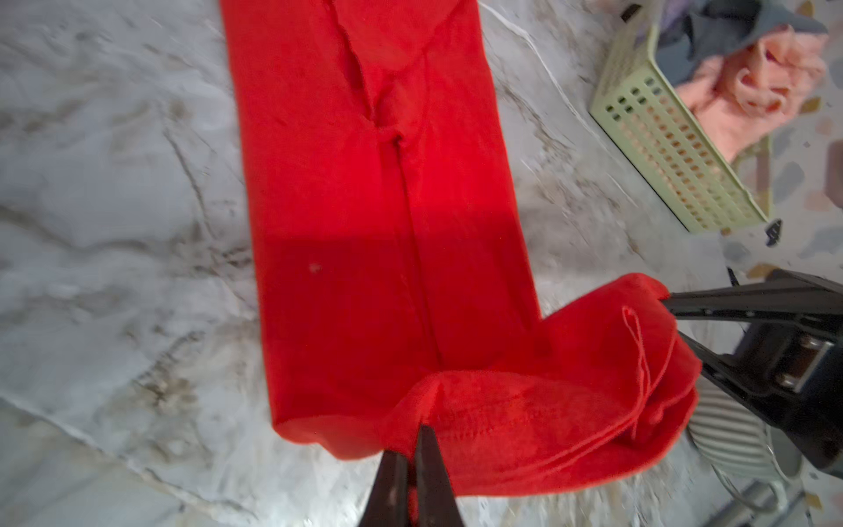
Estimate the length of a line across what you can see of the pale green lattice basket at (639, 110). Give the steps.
Real size ≈ 30.2 cm
Opposite edges: (615, 38), (726, 227)
Size in pixels = √((726 - 615)² + (227 - 38)²) = 219 px
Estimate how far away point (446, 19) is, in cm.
30.4
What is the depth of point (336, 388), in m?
0.20
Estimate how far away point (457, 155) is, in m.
0.28
